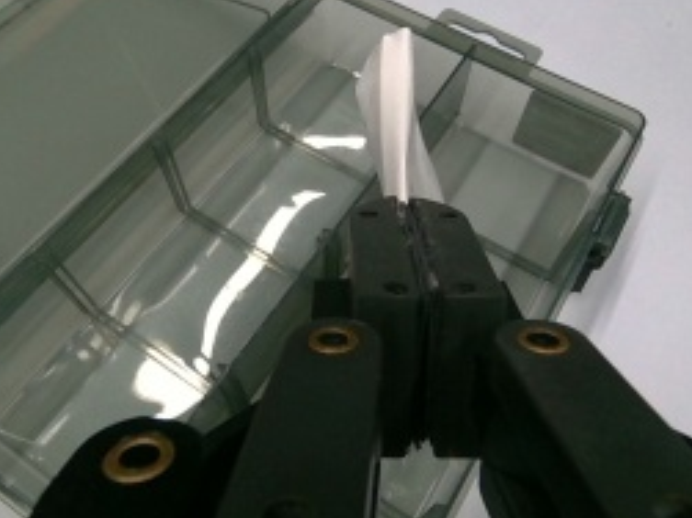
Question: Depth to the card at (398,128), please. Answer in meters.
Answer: 0.117m

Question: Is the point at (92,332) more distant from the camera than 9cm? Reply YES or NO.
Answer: YES

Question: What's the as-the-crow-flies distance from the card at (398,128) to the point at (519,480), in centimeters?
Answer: 7.1cm

